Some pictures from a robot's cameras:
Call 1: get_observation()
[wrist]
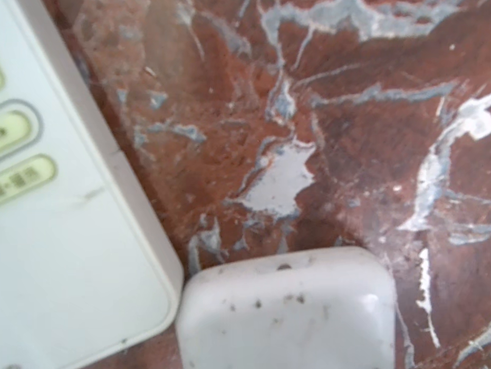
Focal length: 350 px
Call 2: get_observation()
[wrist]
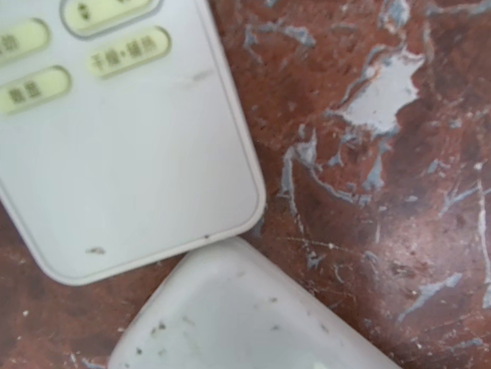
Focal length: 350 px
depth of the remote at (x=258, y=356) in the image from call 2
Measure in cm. about 8.5 cm
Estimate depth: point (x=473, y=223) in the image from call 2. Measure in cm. about 9.5 cm
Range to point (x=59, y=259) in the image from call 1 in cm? about 7.5 cm
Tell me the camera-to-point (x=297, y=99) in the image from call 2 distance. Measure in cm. about 8.8 cm
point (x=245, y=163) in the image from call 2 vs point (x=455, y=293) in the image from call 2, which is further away point (x=455, y=293) in the image from call 2
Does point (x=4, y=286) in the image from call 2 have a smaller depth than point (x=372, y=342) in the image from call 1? no
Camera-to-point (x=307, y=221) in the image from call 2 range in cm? about 9.6 cm
